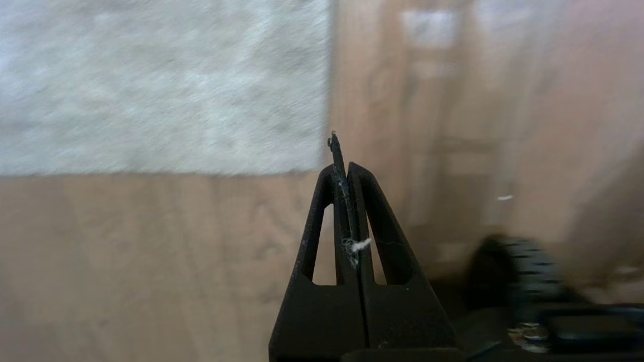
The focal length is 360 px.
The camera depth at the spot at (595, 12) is 44.6 centimeters.
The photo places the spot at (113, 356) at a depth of 64.9 centimeters.
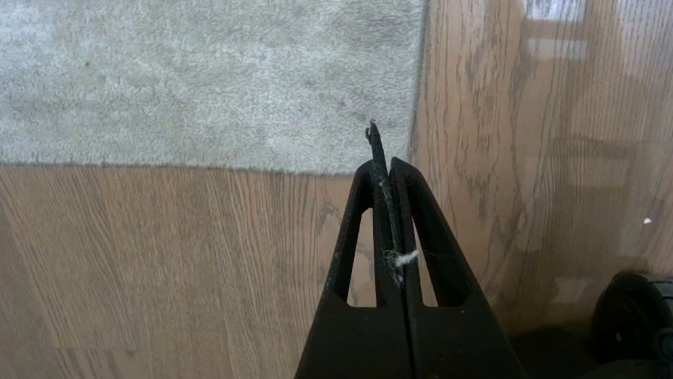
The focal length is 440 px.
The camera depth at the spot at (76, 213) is 54.7 centimeters.
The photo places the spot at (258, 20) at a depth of 42.7 centimeters.
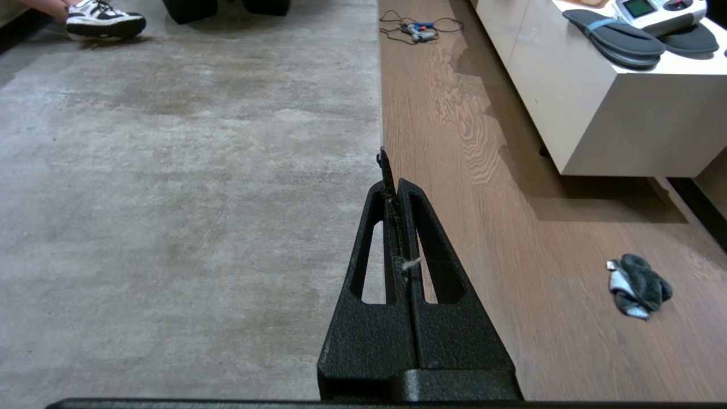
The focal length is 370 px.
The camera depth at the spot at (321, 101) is 137.3 centimeters.
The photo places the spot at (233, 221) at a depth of 98.9 centimeters.
